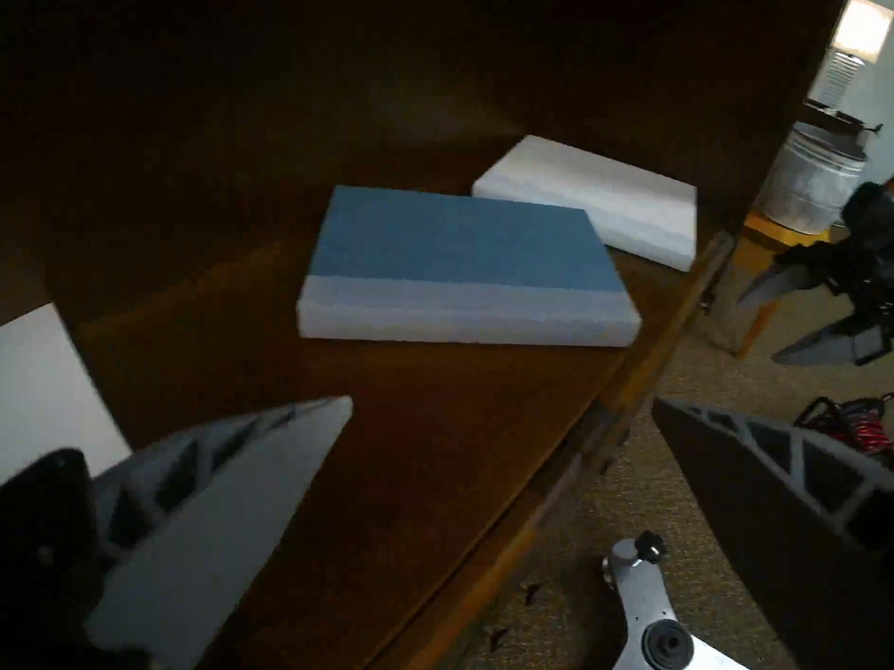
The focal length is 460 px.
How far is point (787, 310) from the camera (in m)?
1.832
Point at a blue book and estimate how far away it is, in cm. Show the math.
Position in the image: (460, 261)
Edge pixels: (310, 262), (618, 274)
Span in pixels = sqrt((618 - 310)^2 + (274 - 262)^2) = 308 px
Real span ≈ 24.0 cm
Depth = focal length * real span / span in pixels = 460 * 24.0 / 308 = 35.8 cm
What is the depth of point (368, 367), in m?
0.298
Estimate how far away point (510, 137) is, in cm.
60.7
